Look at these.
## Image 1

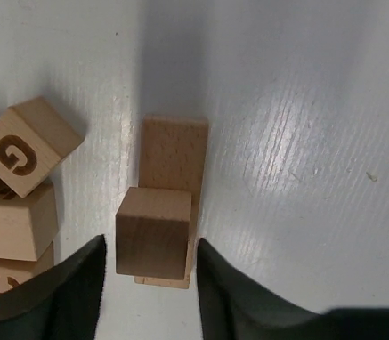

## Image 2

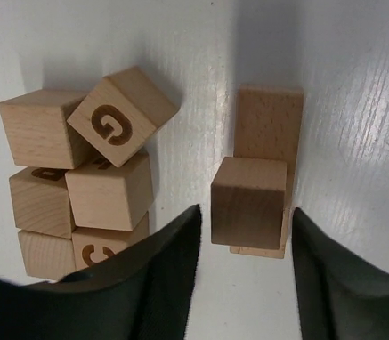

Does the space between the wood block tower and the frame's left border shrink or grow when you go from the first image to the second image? Grow.
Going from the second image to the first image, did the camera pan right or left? Right.
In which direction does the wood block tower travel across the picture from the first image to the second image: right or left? Right.
